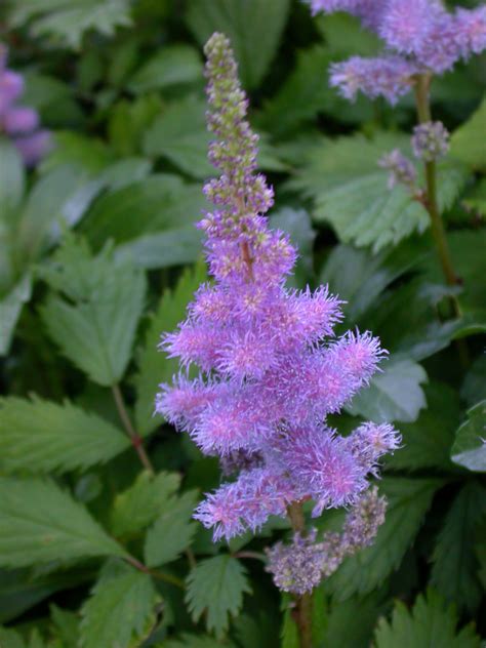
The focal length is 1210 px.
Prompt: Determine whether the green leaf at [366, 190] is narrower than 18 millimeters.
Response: No.

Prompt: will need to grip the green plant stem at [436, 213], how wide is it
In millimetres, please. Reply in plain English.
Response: Around 3 millimeters across.

